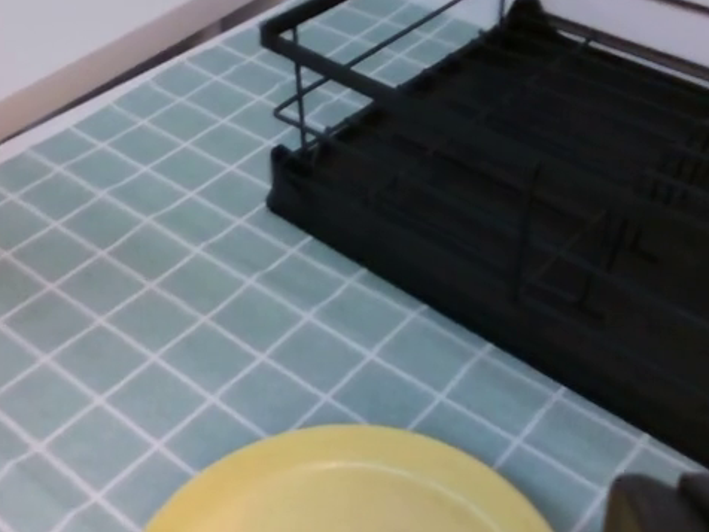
(1) Is the dish rack at <434, 204> at less than 27 centimetres from the camera?
Solution: no
(2) Find the depth of the surface at <358, 340>. Answer in a sentence.
Solution: As far as I can tell, the surface at <358, 340> is 50.9 centimetres from the camera.
(3) Compare the surface at <359, 192> with the surface at <568, 412>: which one is closer to the camera? Answer in a sentence.
Solution: Looking at the surface at <359, 192> and the surface at <568, 412>, the camera sits closer to the surface at <568, 412>.
(4) Please tell me the depth of the surface at <75, 331> as seen from the camera. Tell me briefly.
Solution: The depth of the surface at <75, 331> is 52.7 centimetres.
